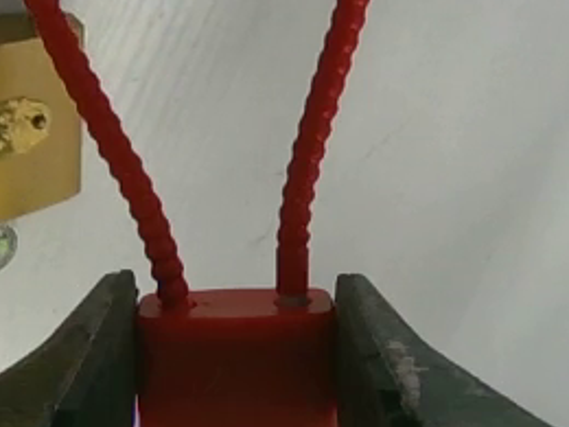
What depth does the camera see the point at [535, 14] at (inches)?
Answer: ~11.5 inches
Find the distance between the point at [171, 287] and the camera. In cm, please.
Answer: ~13.9 centimeters
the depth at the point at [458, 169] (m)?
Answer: ~0.318 meters
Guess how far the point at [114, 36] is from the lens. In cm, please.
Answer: ~20.5 centimeters
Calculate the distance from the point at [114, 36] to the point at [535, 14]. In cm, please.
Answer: ~15.7 centimeters
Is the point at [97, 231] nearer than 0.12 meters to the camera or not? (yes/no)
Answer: no
